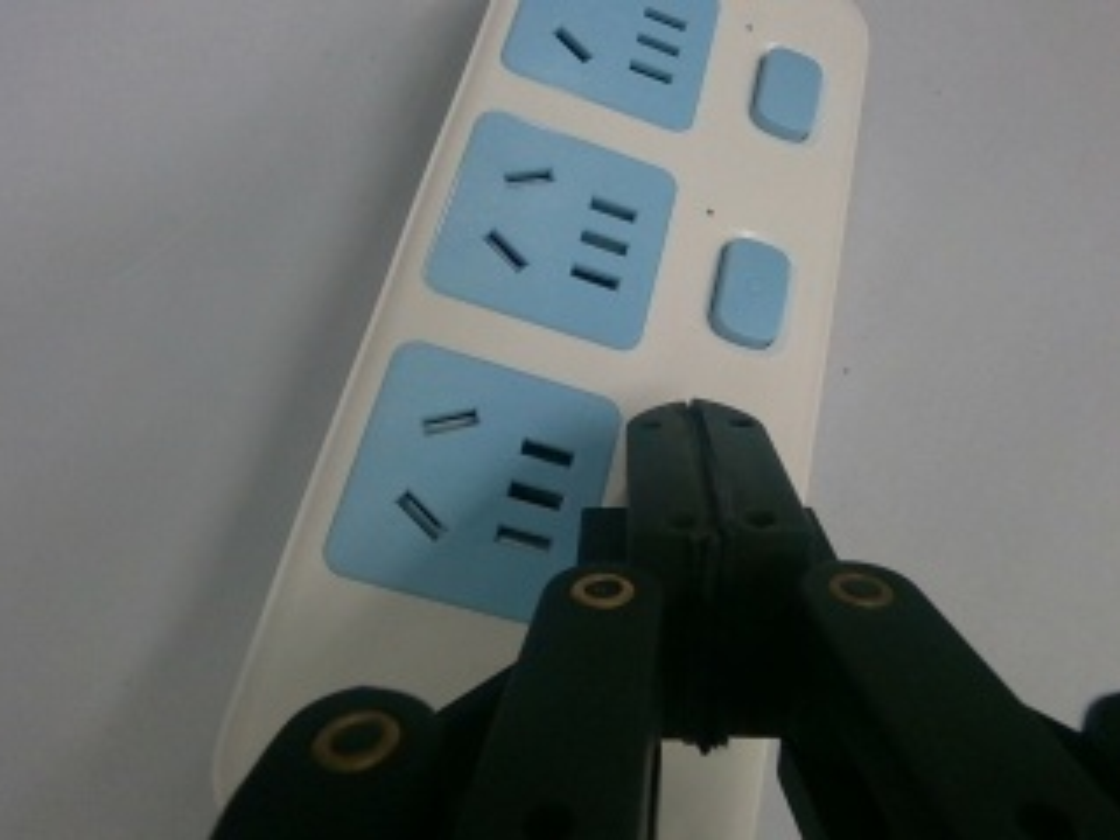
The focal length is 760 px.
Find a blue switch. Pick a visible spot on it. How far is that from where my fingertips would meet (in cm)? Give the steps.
Where the fingertips would meet: at (684, 470), depth ≈ 11.4 cm
Blue switch: at (750, 292), depth ≈ 12.3 cm
Forward = object depth - fingertip depth = 12.3 - 11.4 = 0.9 cm
Right of the fingertips ≈ 1.2 cm
Down from the fingertips ≈ -2.8 cm
Total distance = √(forward² + right² + down²) = √(0.9² + 1.2² + (-2.8)²) = 3.2 cm
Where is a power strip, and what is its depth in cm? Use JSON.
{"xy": [610, 285], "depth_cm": 11.9}
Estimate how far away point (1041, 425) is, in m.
0.17
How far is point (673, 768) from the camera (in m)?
0.08
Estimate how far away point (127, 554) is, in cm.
11.9
